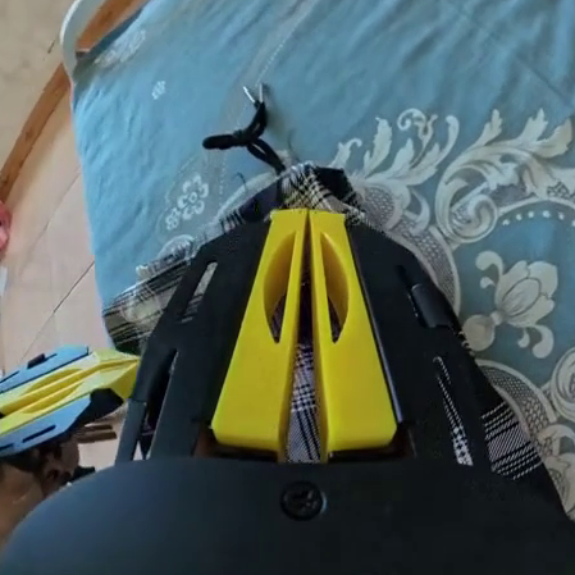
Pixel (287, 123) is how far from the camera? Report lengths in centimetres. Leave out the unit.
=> 32.6
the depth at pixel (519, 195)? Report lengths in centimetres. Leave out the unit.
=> 21.3
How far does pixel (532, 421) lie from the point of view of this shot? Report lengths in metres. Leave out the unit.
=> 0.198
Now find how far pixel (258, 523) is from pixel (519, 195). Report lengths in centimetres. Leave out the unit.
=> 25.1
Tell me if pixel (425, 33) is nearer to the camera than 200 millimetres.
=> no
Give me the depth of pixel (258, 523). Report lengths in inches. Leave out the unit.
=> 1.9
